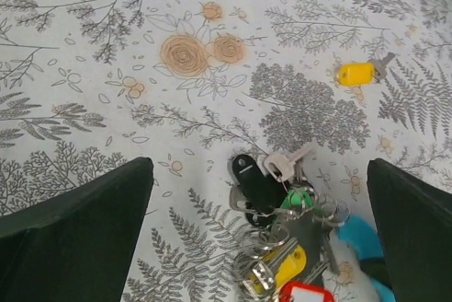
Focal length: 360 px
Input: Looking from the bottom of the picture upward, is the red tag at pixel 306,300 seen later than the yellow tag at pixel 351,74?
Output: no
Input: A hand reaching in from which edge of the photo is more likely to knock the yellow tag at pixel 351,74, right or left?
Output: right
